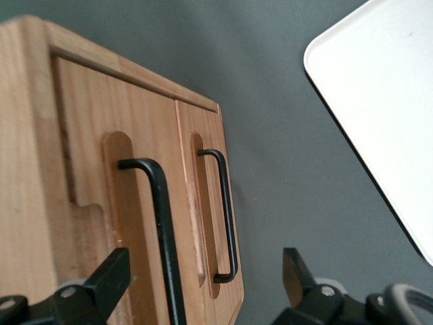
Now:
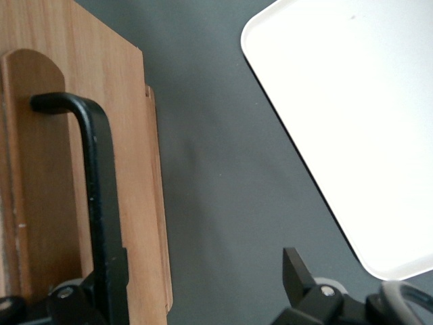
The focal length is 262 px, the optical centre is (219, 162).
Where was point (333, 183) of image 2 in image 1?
[394, 185]
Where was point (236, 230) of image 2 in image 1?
[301, 229]
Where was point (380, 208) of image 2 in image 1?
out of view
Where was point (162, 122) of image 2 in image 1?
[229, 135]
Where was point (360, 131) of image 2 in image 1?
[419, 138]
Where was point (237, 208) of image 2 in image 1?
[302, 209]
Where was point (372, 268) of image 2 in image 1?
out of view
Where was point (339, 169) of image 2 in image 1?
[399, 173]
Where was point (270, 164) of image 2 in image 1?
[332, 169]
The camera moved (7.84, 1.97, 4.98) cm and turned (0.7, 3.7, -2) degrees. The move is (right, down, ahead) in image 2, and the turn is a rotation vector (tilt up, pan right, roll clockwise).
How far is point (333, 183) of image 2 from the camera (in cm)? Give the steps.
In image 1: (394, 185)
Lens distortion: small
Corrected for the turn = (394, 185) rotated by (-0.7, -3.7, 2) degrees = (370, 193)
Parallax in x = 370 - 333 = 37 px
Pixels from centre = 370 - 219 = 151 px
Depth = (focal length · move right - pixels from centre · move ahead) / parallax = (262 · 7.84 - 151 · 4.98) / 37 = (2054.08 - 751.98) / 37 = 1302.1 / 37 = 35.2 cm
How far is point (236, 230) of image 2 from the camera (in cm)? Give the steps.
In image 1: (301, 229)
Lens distortion: small
Corrected for the turn = (301, 229) rotated by (-0.7, -3.7, 2) degrees = (281, 234)
Parallax in x = 281 - 236 = 45 px
Pixels from centre = 281 - 219 = 62 px
Depth = (focal length · move right - pixels from centre · move ahead) / parallax = (262 · 7.84 - 62 · 4.98) / 45 = (2054.08 - 308.76) / 45 = 1745.32 / 45 = 38.8 cm
